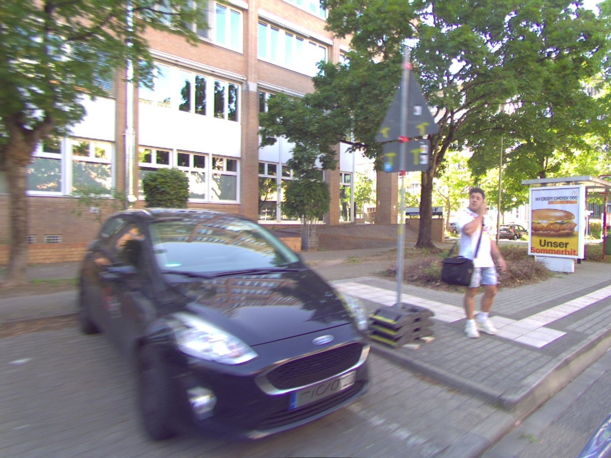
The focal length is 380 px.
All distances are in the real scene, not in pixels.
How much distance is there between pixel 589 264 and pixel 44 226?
17986 mm

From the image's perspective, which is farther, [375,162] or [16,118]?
[375,162]

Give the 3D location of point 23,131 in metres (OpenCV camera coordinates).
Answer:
(-4.80, -1.60, 6.64)

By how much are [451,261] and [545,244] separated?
7.75 metres

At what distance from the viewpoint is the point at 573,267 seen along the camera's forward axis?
978 centimetres

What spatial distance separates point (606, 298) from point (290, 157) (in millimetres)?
9908

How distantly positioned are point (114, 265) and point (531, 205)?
10.6 meters

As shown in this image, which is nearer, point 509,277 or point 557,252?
point 509,277

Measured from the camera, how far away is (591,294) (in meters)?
6.98

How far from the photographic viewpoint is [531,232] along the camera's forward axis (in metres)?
10.4

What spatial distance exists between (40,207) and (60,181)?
1.17 meters

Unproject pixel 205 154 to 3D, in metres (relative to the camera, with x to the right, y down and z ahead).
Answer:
(-4.59, -3.29, 17.58)

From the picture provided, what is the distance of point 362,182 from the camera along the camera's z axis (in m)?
61.9

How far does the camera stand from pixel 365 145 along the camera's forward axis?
51.1 feet

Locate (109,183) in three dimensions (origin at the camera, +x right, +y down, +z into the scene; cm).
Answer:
(-774, -176, 1523)

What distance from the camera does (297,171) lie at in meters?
13.3

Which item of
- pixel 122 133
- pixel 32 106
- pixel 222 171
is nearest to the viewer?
pixel 32 106

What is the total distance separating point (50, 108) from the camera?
5.93 metres

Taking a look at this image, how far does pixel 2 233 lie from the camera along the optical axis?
1301 cm

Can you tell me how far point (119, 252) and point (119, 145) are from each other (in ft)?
41.8

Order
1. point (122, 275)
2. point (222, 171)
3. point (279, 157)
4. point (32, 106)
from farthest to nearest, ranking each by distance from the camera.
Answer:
point (279, 157) → point (222, 171) → point (32, 106) → point (122, 275)

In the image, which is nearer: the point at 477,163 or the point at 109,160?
the point at 109,160

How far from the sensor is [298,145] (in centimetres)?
1328
